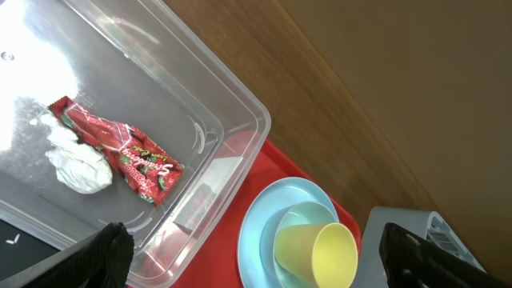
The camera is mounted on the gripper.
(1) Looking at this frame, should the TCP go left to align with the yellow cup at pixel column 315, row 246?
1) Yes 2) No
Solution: 2) No
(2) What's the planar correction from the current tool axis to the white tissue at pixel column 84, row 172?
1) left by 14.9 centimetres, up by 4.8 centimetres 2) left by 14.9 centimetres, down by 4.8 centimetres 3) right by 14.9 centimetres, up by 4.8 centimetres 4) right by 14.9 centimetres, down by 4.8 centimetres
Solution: 2) left by 14.9 centimetres, down by 4.8 centimetres
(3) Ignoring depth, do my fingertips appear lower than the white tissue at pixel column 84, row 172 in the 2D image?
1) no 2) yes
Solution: 2) yes
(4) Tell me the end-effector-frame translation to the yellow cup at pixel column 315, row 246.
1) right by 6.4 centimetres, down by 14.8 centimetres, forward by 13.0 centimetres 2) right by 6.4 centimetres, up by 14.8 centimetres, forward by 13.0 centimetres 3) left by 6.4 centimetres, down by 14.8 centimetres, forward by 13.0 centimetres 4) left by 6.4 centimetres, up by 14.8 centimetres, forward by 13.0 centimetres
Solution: 1) right by 6.4 centimetres, down by 14.8 centimetres, forward by 13.0 centimetres
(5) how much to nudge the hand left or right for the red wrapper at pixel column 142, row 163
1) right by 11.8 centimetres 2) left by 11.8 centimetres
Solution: 2) left by 11.8 centimetres
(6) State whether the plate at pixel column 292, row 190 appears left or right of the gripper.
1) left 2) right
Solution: 2) right
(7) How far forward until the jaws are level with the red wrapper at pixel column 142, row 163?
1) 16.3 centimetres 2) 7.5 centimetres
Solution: 1) 16.3 centimetres
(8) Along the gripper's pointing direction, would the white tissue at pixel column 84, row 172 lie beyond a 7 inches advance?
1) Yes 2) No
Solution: 2) No
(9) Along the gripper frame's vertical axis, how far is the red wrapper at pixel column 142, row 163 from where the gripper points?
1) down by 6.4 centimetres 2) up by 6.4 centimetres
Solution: 1) down by 6.4 centimetres
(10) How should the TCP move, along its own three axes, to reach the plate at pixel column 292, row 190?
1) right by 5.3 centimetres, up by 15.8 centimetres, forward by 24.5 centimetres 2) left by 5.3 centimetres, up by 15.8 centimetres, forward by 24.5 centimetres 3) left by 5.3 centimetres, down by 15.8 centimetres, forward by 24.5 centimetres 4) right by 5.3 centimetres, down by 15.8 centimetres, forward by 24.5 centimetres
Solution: 4) right by 5.3 centimetres, down by 15.8 centimetres, forward by 24.5 centimetres
